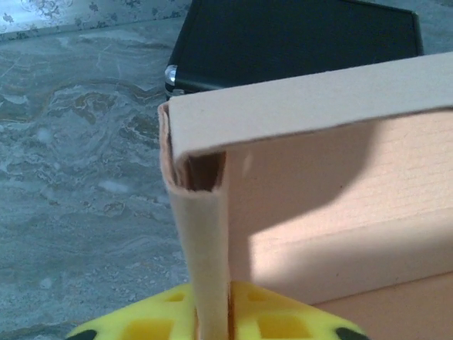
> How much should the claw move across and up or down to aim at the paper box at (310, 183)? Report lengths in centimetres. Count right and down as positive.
3.3, -2.7
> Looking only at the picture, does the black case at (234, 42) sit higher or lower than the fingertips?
higher
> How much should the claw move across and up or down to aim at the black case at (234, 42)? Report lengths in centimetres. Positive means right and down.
2.3, -7.1
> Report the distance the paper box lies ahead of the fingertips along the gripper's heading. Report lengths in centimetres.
2.7
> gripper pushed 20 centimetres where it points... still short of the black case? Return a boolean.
true
